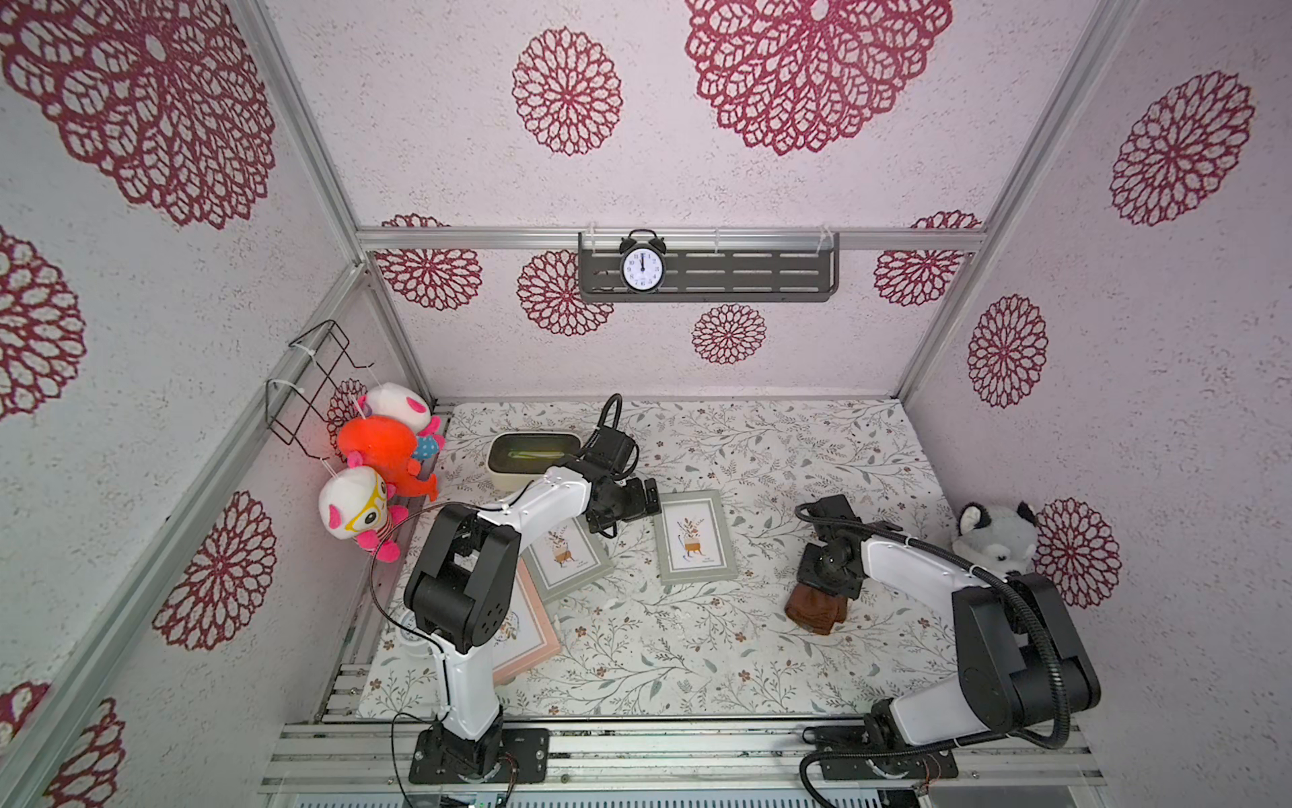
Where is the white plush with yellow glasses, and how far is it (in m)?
(354, 499), 0.818 m
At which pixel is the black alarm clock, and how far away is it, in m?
(642, 252), 0.906 m
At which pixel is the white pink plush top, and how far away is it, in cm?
(401, 402), 96.1 cm
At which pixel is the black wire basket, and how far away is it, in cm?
(297, 403), 76.5 cm
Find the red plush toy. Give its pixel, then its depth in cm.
(377, 442), 89.7 cm
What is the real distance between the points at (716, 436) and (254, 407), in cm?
85.9
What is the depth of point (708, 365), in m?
1.22
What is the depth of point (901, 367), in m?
1.21
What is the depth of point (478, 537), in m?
0.55
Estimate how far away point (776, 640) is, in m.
0.87
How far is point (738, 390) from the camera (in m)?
1.27
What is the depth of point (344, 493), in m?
0.82
